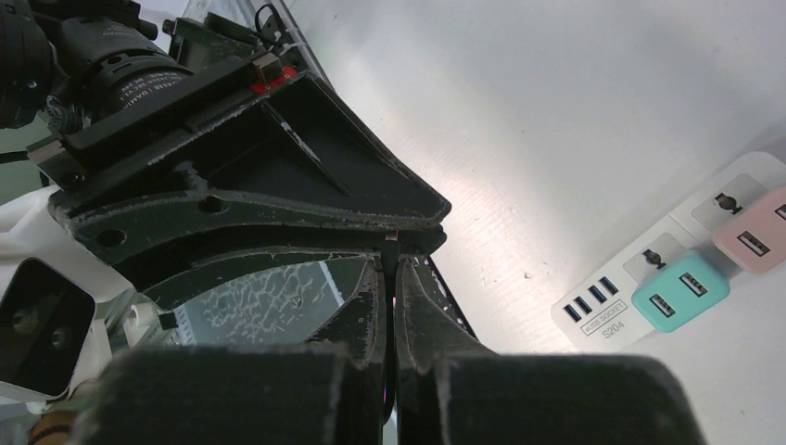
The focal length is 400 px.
true distance the white power strip located at <596, 317> to the plug located at <686, 289>: 3 in
the white power strip depth from viewpoint: 11 in
